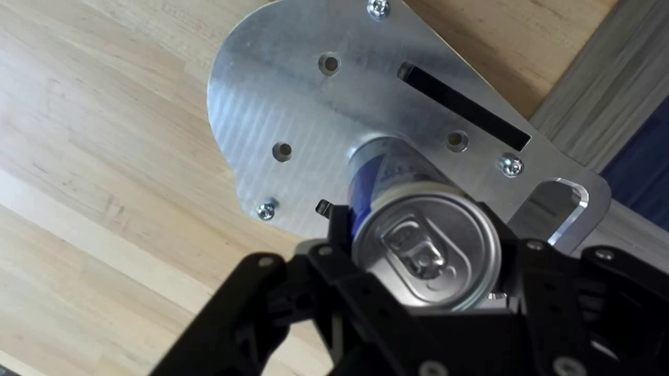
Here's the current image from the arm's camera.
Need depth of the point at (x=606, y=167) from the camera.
1.097 m.
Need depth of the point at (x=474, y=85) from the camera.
0.252 m.
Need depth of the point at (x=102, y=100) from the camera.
0.315 m.
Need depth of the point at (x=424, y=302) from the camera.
0.150 m.
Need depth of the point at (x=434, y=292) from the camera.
0.149 m.
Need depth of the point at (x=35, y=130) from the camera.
0.332 m.
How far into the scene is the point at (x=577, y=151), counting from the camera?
That's 1.097 m.
